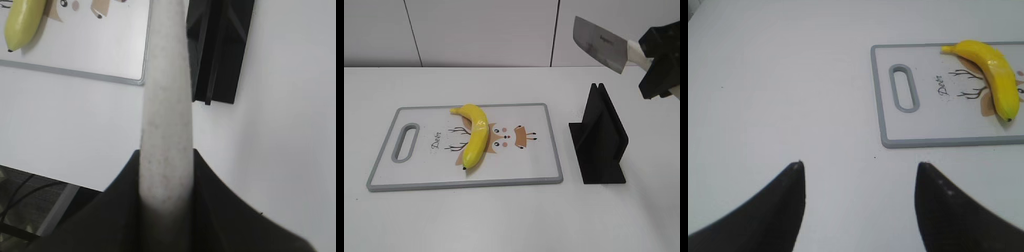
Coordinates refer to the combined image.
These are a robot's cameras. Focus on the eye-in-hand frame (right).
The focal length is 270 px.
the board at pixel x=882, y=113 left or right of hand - Right.
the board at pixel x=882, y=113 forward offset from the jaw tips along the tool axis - 30cm.
